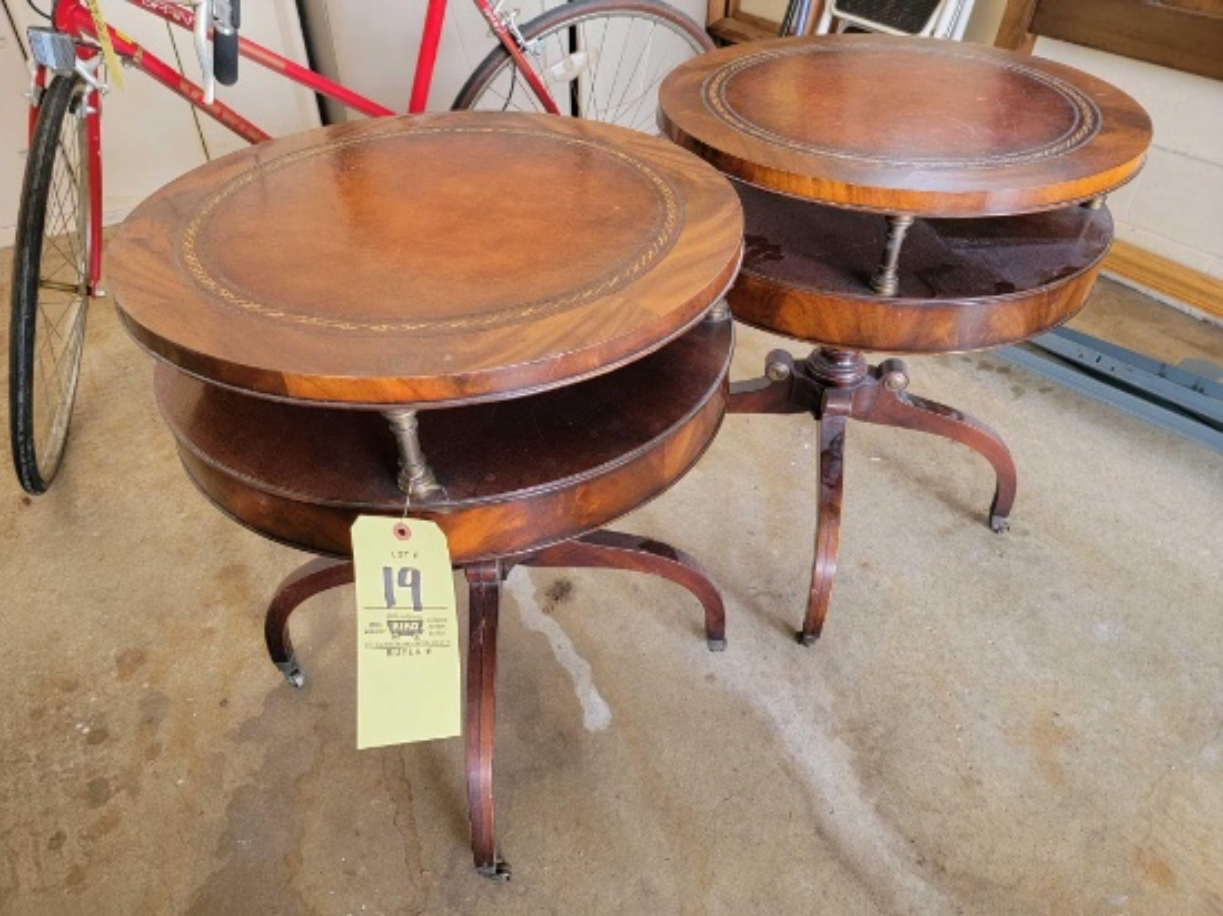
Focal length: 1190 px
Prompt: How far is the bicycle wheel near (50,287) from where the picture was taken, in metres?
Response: 1.718 metres

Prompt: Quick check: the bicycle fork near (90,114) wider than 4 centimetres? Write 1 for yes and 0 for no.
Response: 1

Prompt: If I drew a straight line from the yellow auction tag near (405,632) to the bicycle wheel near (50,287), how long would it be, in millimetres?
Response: 1069 millimetres

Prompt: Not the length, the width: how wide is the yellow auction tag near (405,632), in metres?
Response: 0.081 metres

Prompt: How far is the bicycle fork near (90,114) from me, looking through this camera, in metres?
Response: 1.647 metres

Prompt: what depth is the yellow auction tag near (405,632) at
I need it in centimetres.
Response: 95.9 centimetres

